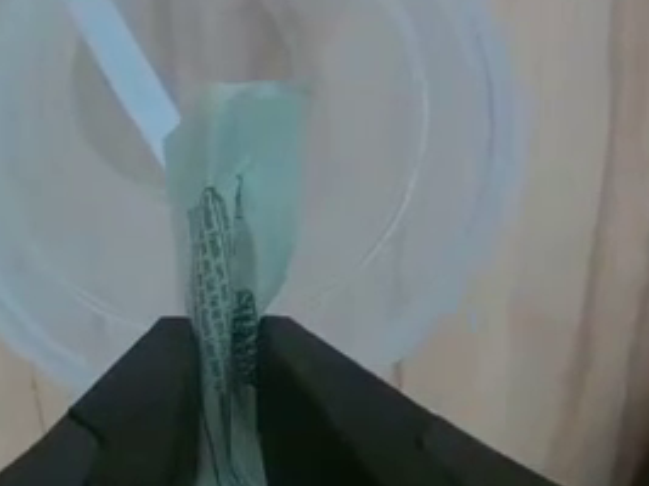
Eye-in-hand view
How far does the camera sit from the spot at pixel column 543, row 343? 0.278 meters
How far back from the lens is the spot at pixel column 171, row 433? 0.071 meters
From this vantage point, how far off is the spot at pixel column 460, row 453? 0.072 meters
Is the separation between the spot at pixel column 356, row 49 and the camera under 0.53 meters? yes
